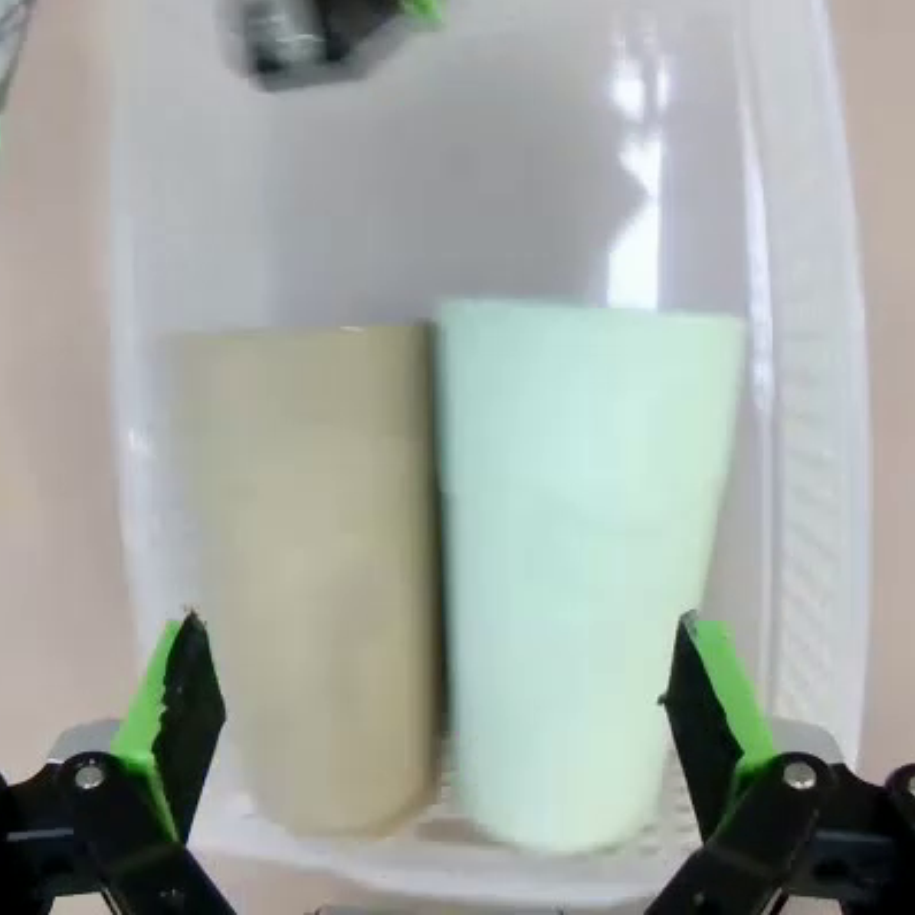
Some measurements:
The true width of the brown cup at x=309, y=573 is three inches.
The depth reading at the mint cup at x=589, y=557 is eight inches.
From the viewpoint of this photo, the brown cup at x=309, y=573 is nine inches away.
